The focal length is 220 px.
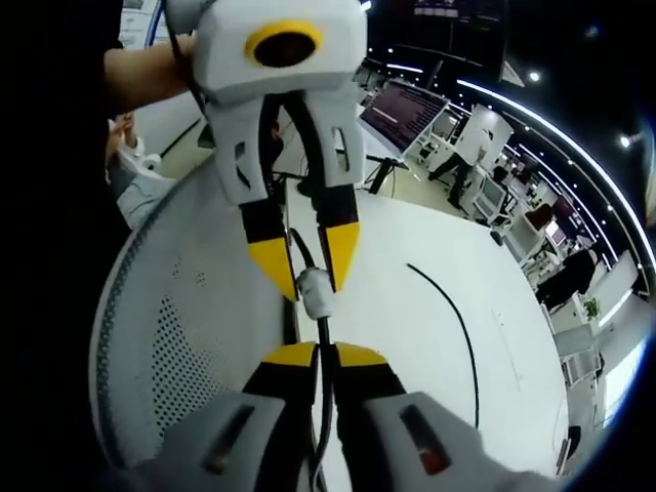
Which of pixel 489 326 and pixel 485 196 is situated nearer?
pixel 489 326

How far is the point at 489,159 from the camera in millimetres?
2780

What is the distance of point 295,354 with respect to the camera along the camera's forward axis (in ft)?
0.304

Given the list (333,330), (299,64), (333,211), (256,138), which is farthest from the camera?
(333,330)

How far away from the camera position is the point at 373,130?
0.654 meters

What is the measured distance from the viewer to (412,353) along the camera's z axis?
13.11 inches

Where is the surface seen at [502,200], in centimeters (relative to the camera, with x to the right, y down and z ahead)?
(225.7, -62.8, 206.6)

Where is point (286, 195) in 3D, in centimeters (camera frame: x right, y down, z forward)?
(-10.4, -13.5, 52.5)

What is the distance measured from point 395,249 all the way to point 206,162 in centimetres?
45.5

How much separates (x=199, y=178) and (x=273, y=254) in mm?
100

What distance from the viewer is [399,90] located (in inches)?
23.54

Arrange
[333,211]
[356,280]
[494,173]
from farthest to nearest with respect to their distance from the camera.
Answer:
[494,173] → [356,280] → [333,211]

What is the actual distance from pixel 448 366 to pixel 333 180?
415 mm

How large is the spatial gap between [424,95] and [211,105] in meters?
0.694

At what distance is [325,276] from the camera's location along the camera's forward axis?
0.130 m

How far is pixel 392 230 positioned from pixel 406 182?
9.527ft

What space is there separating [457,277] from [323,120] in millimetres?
590

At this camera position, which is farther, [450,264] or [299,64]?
[450,264]

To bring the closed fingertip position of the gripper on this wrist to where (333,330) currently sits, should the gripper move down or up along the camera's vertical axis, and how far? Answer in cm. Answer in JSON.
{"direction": "down", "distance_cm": 6.6}

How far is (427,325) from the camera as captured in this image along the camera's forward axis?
0.385m

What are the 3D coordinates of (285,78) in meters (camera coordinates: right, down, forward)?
(-0.018, -0.071, 0.068)

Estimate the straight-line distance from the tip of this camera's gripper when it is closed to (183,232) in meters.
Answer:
0.127

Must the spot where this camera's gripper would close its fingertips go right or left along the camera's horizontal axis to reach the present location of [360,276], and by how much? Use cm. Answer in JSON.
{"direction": "right", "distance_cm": 6.0}

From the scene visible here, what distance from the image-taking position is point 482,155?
110.05 inches

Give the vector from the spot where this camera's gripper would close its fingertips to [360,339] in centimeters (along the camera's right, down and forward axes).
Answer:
(4.8, 8.4, 19.9)

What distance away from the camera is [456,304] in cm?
45.3
